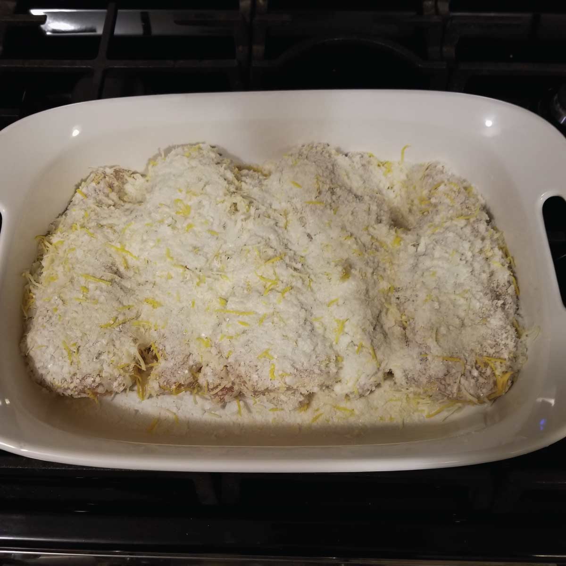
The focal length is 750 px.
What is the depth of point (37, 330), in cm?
47.3
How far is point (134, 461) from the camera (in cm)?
42.3
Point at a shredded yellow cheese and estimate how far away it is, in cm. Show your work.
Position in the image: (235, 312)
Endpoints: (214, 310), (254, 313)
Size in the image = √((254 − 214)² + (313 − 310)²) = 40 px
True size ≈ 2.5 cm
Distance from the camera = focal length × true size / size in the image = 750 × 2.5 / 40 = 46.9 cm
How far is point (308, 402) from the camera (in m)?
0.483
